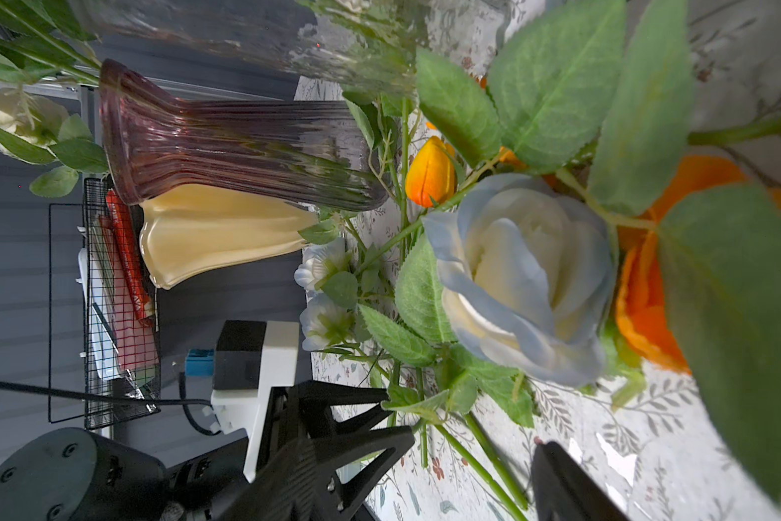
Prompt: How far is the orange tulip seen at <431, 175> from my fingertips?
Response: 17.3cm

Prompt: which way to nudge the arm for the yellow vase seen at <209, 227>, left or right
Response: left

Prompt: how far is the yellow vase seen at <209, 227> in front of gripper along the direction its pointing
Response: 31.5cm

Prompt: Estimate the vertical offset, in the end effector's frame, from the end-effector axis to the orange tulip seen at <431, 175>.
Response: 3.8cm up

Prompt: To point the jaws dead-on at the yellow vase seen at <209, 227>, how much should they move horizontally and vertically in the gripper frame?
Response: 26.3cm left; 5.2cm down

